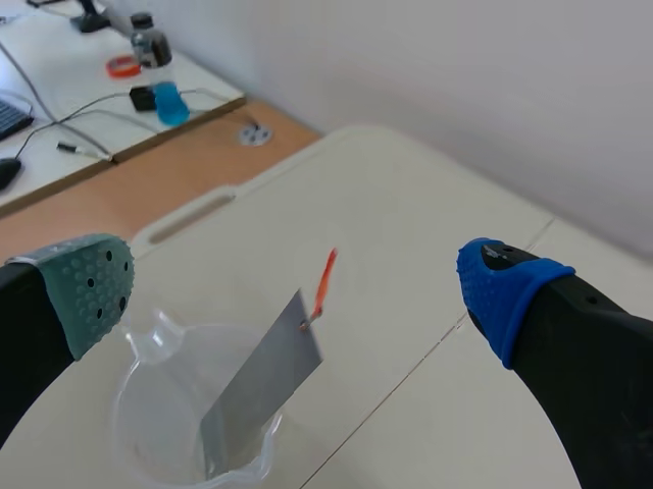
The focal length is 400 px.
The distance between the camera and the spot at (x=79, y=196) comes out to 76.2 cm.
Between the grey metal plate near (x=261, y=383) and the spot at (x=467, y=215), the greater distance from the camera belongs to the spot at (x=467, y=215).
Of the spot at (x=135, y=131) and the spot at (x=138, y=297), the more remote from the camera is the spot at (x=135, y=131).
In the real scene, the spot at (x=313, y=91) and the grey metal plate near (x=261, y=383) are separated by 70.7 cm, point to point.
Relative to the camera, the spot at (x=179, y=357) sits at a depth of 25.1 cm.
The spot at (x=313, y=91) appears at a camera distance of 81.5 cm.
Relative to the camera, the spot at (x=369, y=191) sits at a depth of 44.6 cm.
